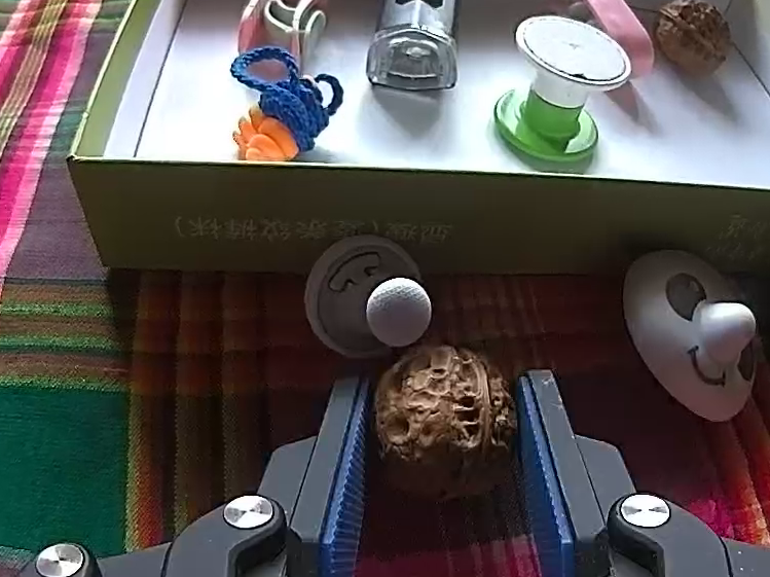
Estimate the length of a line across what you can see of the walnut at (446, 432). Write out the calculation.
Real span ≈ 2.8 cm
Edge pixels: (446, 346), (446, 499)
Span in pixels = 499 − 346 = 153 px
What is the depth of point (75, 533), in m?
0.098
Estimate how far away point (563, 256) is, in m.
0.151
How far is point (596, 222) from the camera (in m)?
0.142
